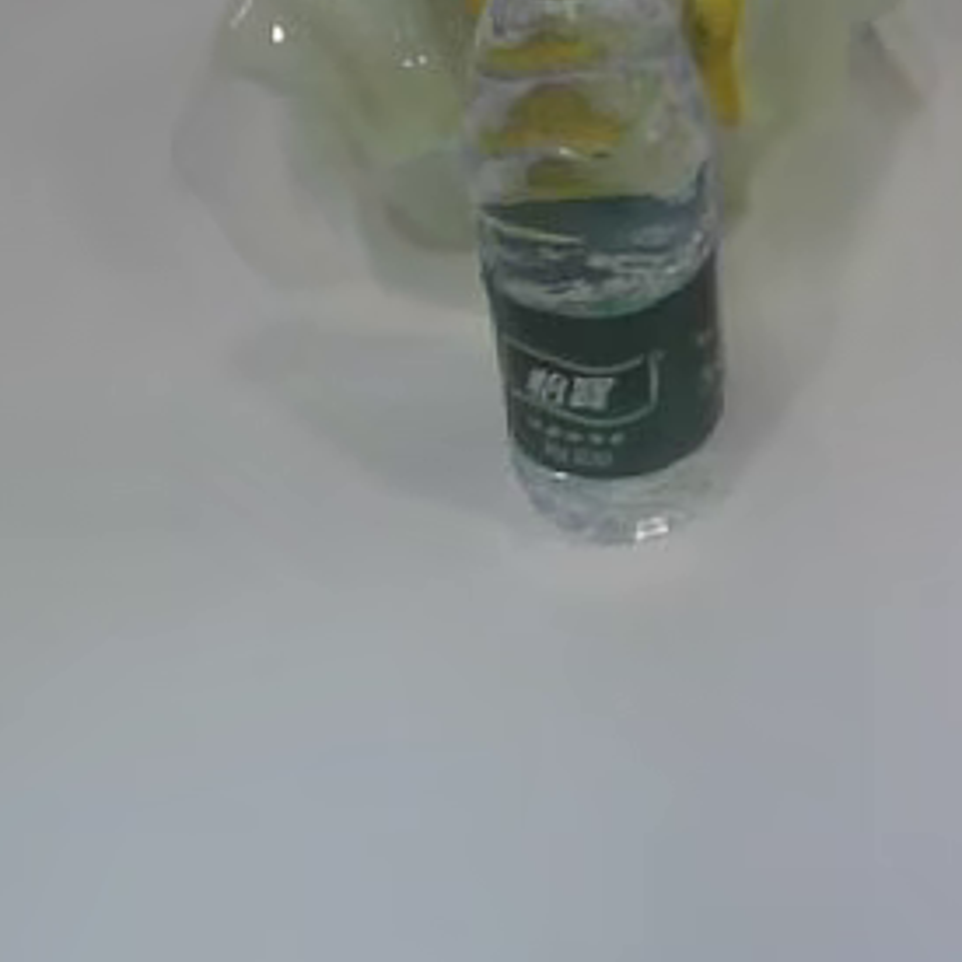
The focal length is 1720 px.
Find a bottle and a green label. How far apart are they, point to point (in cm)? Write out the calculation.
Bottle: pixel (589, 113), depth ≈ 37.7 cm
Green label: pixel (610, 393), depth ≈ 42.9 cm
Difference in the image plane ≈ 5.1 cm
Depth difference = 42.9 - 37.7 = 5.2 cm
Total distance = sqrt(difference in the image plane^2 + depth difference^2) = sqrt(5.1^2 + 5.2^2) = 7.3 cm
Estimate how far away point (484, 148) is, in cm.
39.1
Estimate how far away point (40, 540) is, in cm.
49.4
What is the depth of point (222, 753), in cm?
44.0
